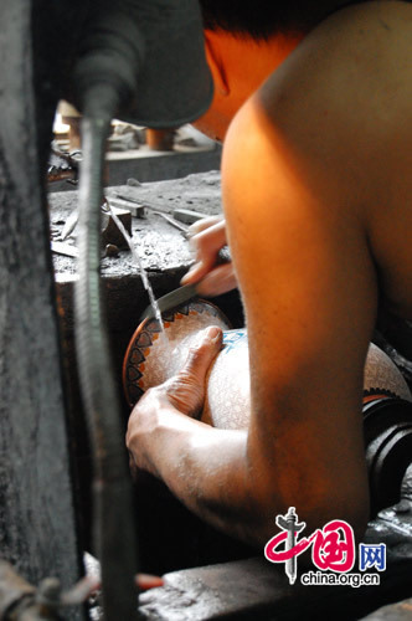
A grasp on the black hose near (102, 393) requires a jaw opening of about 27 mm.
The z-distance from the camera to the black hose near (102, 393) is 838 mm.
